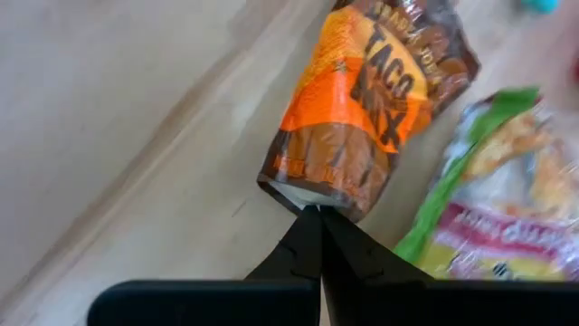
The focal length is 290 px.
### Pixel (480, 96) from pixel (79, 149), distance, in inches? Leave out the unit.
7.4

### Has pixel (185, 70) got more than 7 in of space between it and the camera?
no

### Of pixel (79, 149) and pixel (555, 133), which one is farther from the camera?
pixel (555, 133)

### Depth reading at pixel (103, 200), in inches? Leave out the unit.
3.9

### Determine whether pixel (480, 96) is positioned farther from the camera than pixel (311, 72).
yes

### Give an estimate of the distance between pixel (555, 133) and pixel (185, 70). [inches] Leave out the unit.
6.3

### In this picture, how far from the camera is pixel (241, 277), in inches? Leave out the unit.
4.8

